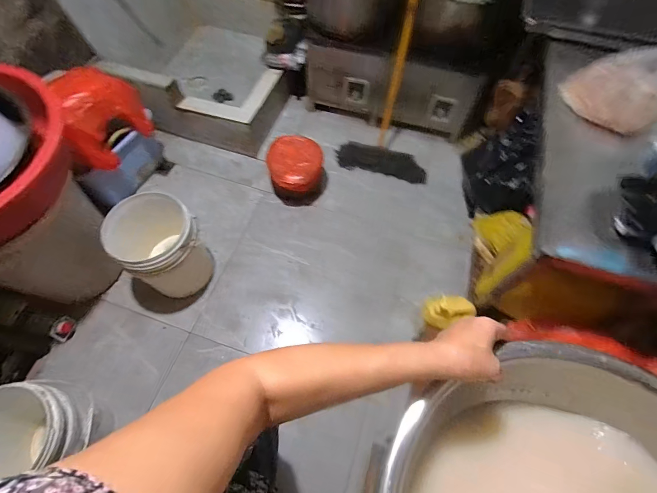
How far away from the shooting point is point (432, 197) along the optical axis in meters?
1.784

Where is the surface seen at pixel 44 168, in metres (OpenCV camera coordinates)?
(-0.893, -0.245, 1.009)

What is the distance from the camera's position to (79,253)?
4.510ft

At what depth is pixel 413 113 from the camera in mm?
1896

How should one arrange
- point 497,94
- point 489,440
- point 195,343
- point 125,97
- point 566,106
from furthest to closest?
point 497,94 > point 125,97 > point 195,343 > point 566,106 > point 489,440

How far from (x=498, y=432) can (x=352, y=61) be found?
7.248ft

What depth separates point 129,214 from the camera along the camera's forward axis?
1.315 metres

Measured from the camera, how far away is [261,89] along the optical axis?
6.781 ft

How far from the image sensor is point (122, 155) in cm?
173.8

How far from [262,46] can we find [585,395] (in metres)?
2.752

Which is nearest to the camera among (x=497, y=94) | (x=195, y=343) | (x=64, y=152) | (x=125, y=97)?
(x=64, y=152)

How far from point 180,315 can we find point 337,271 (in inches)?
30.60

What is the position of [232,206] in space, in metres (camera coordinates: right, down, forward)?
(-0.542, -0.224, 1.819)

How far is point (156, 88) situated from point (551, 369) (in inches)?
88.25

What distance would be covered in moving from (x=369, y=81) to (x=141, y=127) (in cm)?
145.1

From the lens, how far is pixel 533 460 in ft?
1.510

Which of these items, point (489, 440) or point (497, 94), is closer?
point (489, 440)

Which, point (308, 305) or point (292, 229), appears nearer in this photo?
point (308, 305)

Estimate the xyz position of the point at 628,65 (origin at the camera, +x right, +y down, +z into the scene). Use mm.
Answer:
(842, -507, 903)

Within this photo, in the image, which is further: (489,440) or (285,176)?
(285,176)

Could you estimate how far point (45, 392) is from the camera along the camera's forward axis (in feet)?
3.296

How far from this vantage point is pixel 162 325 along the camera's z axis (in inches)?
57.58

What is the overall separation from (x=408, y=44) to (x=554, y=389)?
1735 millimetres
